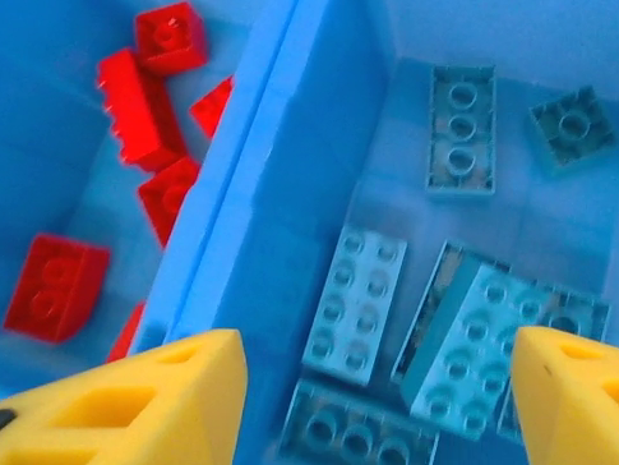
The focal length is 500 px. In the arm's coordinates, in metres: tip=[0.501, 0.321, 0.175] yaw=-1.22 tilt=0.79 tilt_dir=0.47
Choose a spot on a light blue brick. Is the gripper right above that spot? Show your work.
Light blue brick: pixel (368, 259)
Spot straight below the gripper: (412, 343)
Offset right in the picture ≈ -0.019 m
Offset up in the picture ≈ 0.037 m
Picture right, in the arm's axes = (cos(yaw), sin(yaw)) = (cos(-1.22), sin(-1.22)) = (0.344, -0.939)
Picture up, in the arm's axes = (-sin(yaw), cos(yaw)) = (0.939, 0.344)
Move = offset right × picture right + offset up × picture up = -0.019 × (0.344, -0.939) + 0.037 × (0.939, 0.344) = (0.028, 0.031) m
New position = tip + move = (0.501, 0.321) + (0.028, 0.031) = (0.529, 0.352) m
Distance to move = √(0.028² + 0.031²) = 0.042 m
Lined up (within 0.02 m)? 0.042 ≥ 0.02, so no
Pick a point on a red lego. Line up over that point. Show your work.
Red lego: pixel (56, 294)
Spot straight below the gripper: (412, 343)
Offset right in the picture ≈ -0.175 m
Offset up in the picture ≈ 0.022 m
Picture right, in the arm's axes = (cos(yaw), sin(yaw)) = (cos(-1.22), sin(-1.22)) = (0.344, -0.939)
Picture up, in the arm's axes = (-sin(yaw), cos(yaw)) = (0.939, 0.344)
Move = offset right × picture right + offset up × picture up = -0.175 × (0.344, -0.939) + 0.022 × (0.939, 0.344) = (-0.040, 0.172) m
New position = tip + move = (0.501, 0.321) + (-0.040, 0.172) = (0.461, 0.493) m
Distance to move = √((-0.040)² + 0.172²) = 0.177 m
Lined up already (within 0.02 m)? 0.177 ≥ 0.02, so no
